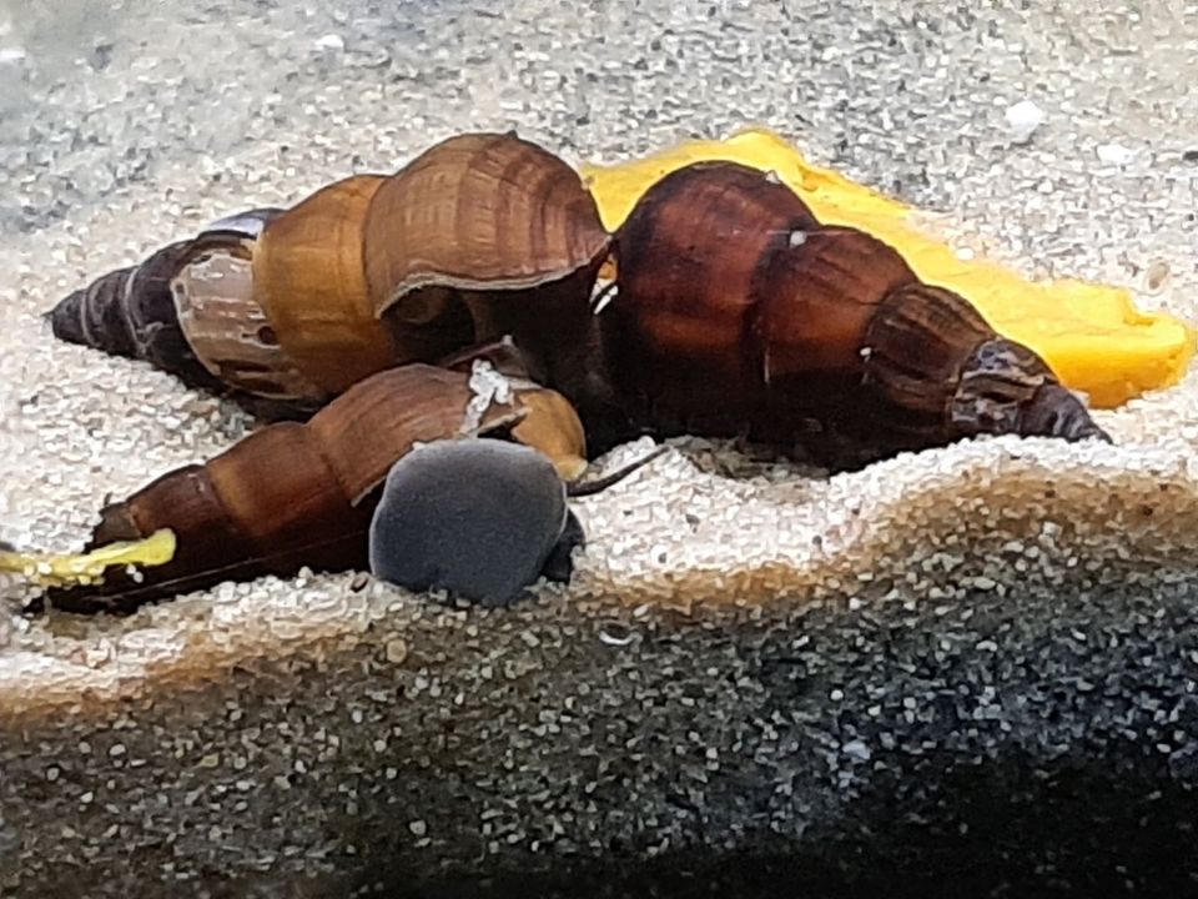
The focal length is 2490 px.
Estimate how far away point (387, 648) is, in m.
0.162
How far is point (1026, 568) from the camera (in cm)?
16.3
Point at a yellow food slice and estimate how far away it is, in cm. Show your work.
Location: (998, 292)
Endpoints: (579, 167), (1183, 367)
Size in pixels = sqrt((1183 - 579)^2 + (367 - 167)^2) = 636 px
Physical size: about 5.0 cm
Depth = focal length * physical size / size in pixels = 2490 * 5.0 / 636 = 19.6 cm
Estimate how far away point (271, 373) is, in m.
0.188
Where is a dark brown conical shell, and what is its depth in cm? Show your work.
Location: (292, 488)
Endpoints: (53, 601), (535, 387)
Size in pixels = sqrt((535 - 53)^2 + (601 - 387)^2) = 527 px
Physical size: about 3.5 cm
Depth = focal length * physical size / size in pixels = 2490 * 3.5 / 527 = 16.5 cm
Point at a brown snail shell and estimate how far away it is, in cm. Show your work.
Location: (367, 276)
Endpoints: (60, 336), (603, 231)
Size in pixels = sqrt((603 - 60)^2 + (336 - 231)^2) = 553 px
Physical size: about 4.0 cm
Depth = focal length * physical size / size in pixels = 2490 * 4.0 / 553 = 18.0 cm
